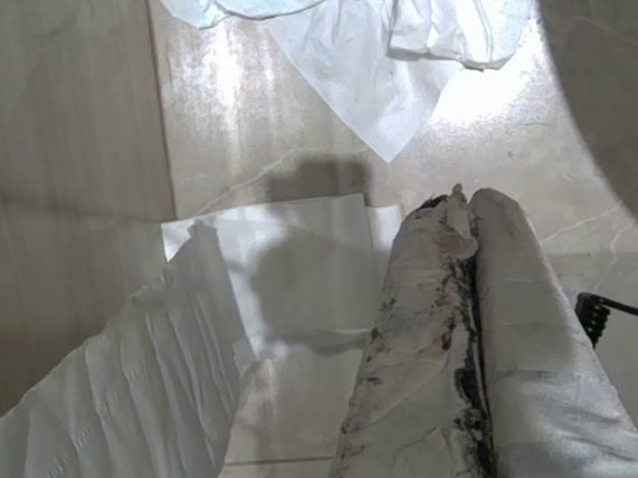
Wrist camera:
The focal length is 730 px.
<question>The spot at (593, 110) is how far from the camera?</question>
<answer>20.4 inches</answer>
<question>which of the spot at (39, 303) and the spot at (186, 137) does the camera see from farther away</question>
<answer>the spot at (186, 137)</answer>
<question>I want to know how far the spot at (292, 76) is from the camera.</question>
<answer>21.8 inches</answer>
